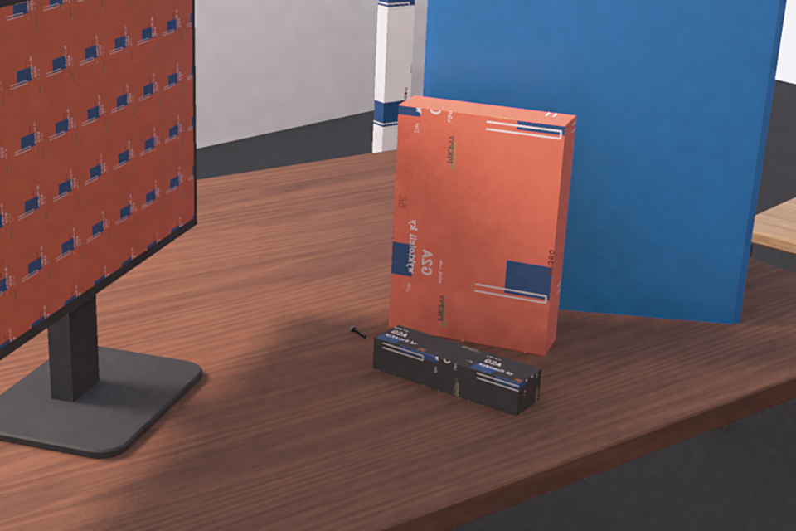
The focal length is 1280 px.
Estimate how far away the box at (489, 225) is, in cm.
148.8
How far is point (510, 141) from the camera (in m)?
1.420
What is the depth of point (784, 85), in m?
6.336
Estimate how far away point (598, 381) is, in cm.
143.0
